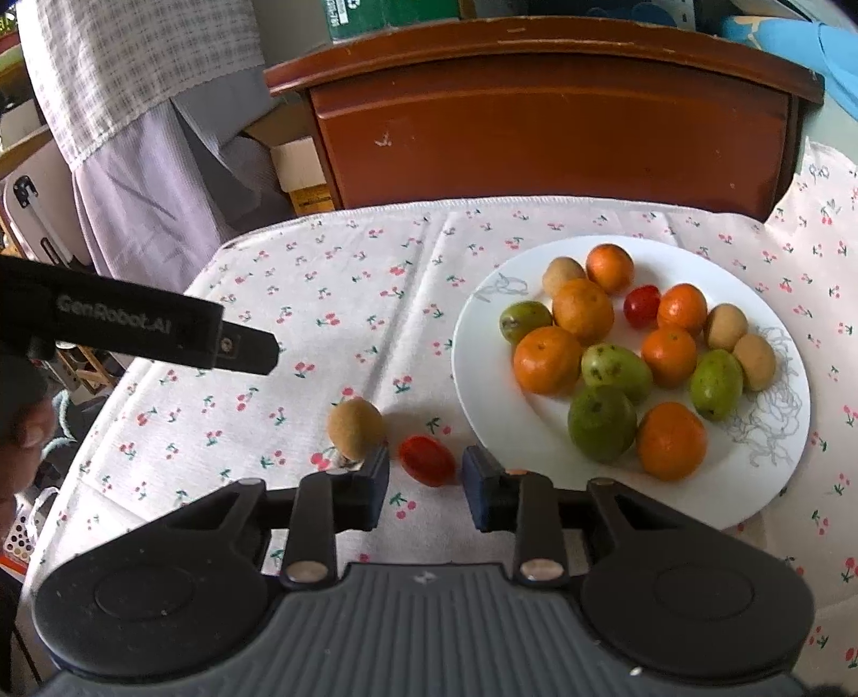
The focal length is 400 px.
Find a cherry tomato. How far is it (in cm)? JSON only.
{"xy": [641, 305], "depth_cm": 19.4}
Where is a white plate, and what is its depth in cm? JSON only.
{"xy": [482, 343], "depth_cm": 20.4}
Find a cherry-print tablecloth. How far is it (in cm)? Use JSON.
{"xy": [333, 299], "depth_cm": 28.0}
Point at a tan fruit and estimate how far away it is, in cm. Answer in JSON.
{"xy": [354, 429], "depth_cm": 17.3}
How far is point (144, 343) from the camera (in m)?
0.09
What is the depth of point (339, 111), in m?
0.30
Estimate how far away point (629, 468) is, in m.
0.15
